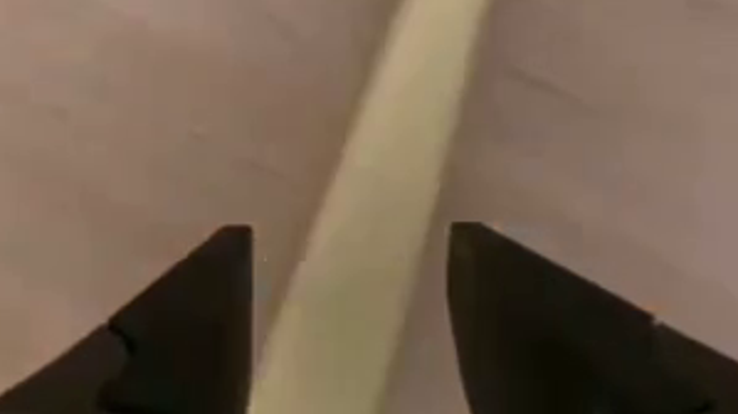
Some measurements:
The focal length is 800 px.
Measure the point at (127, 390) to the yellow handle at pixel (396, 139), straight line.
7.8 centimetres
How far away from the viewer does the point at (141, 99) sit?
12.8 centimetres
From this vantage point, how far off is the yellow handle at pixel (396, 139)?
13.1 centimetres
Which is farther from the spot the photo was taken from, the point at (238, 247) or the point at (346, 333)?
the point at (346, 333)
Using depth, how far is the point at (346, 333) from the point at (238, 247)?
4.6 centimetres
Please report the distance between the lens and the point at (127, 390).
6.1 centimetres
